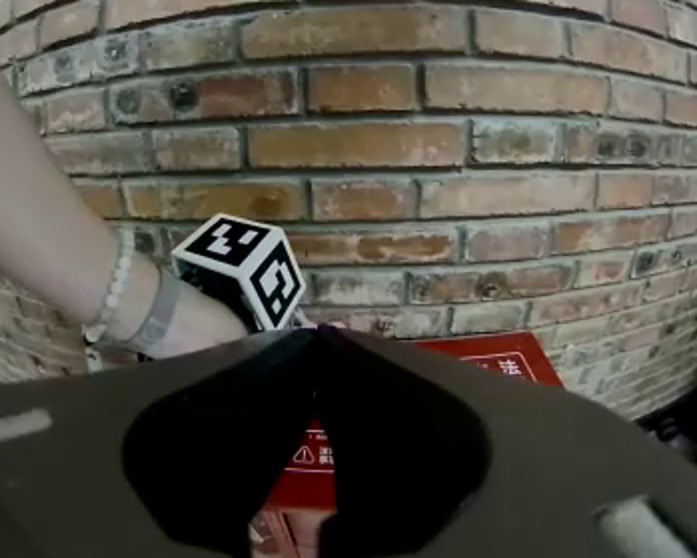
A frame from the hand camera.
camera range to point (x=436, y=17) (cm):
22.1
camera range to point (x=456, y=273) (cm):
38.0
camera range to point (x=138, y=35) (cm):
21.3
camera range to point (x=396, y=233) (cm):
34.8
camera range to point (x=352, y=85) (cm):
25.8
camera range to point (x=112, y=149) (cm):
28.4
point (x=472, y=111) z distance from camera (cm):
27.4
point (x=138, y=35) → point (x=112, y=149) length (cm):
14.5
